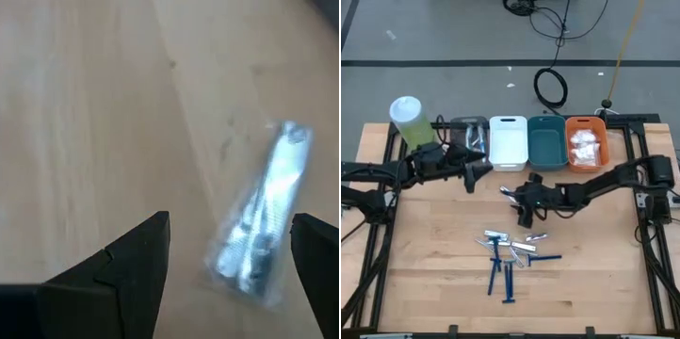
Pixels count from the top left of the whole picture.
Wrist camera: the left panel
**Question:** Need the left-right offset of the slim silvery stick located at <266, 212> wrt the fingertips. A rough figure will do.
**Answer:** right by 2 centimetres

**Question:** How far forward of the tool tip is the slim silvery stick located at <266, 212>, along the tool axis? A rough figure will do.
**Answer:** 2 centimetres

